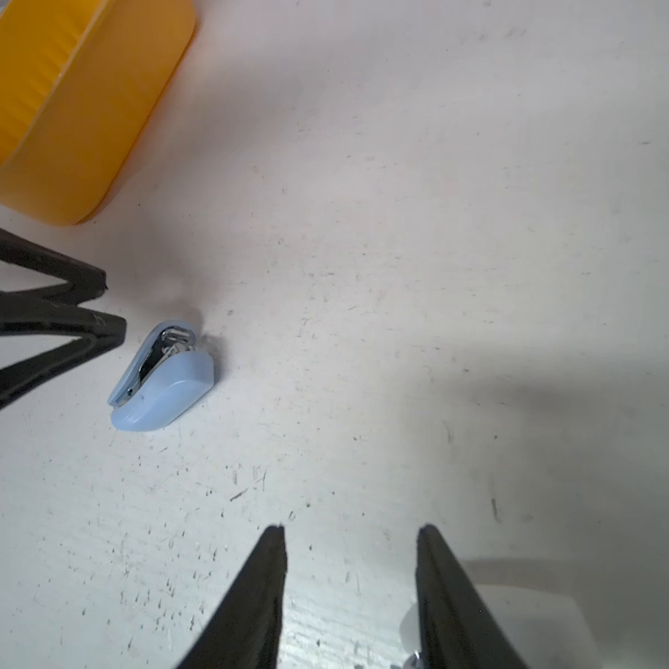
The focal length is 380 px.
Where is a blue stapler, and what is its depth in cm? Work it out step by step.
Position in the image: (167, 379)
Endpoints: (111, 417), (195, 348)
Apparent size = sqrt((195 - 111)^2 + (417 - 348)^2) = 109 px
Physical size: about 5.8 cm
Distance = focal length * physical size / apparent size = 380 * 5.8 / 109 = 20.2 cm
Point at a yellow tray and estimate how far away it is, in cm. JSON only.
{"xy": [40, 119], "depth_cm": 24.4}
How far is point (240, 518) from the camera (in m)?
0.185
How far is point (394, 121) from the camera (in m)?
0.221
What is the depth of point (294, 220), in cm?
22.7
